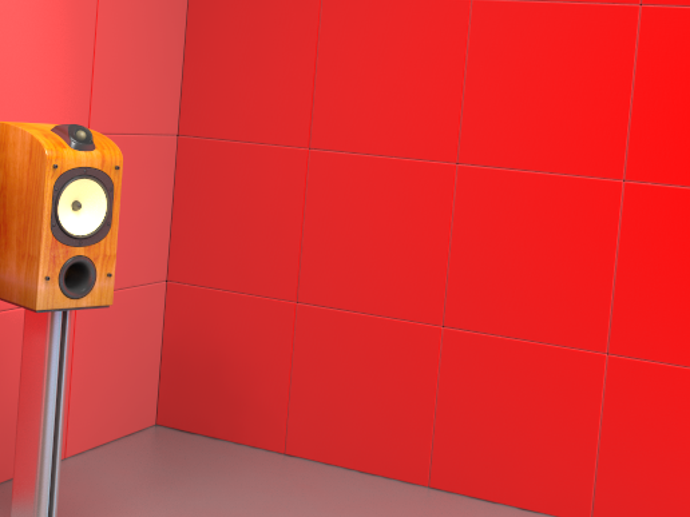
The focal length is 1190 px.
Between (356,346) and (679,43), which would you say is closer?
(679,43)

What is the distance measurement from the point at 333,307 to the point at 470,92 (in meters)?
0.81

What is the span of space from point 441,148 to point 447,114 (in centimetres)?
11

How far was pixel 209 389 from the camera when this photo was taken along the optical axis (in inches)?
158

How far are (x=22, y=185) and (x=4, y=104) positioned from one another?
2.02ft

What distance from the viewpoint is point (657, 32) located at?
3310 millimetres

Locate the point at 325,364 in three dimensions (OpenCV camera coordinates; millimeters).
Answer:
(-63, 335, 3829)

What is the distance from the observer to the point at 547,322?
3516mm

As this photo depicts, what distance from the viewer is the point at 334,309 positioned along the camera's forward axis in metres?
3.80

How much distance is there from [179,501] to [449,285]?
1.02m

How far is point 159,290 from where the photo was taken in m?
4.02

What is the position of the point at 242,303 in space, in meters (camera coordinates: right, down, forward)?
(-0.34, 0.15, 3.94)

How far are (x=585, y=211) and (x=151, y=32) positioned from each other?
148 centimetres

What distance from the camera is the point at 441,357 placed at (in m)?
3.66

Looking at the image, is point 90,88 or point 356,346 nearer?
point 90,88

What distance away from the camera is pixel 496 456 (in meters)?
3.62

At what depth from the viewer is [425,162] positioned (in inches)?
143

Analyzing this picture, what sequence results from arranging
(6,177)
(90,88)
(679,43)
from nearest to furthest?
1. (6,177)
2. (679,43)
3. (90,88)

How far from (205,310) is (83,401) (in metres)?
0.52

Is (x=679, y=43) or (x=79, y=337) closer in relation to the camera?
(x=679, y=43)

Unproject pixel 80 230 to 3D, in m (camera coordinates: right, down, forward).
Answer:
(-0.60, -0.06, 2.68)

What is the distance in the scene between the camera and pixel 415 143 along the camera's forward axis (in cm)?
364

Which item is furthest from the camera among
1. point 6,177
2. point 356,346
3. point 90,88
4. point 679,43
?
point 356,346
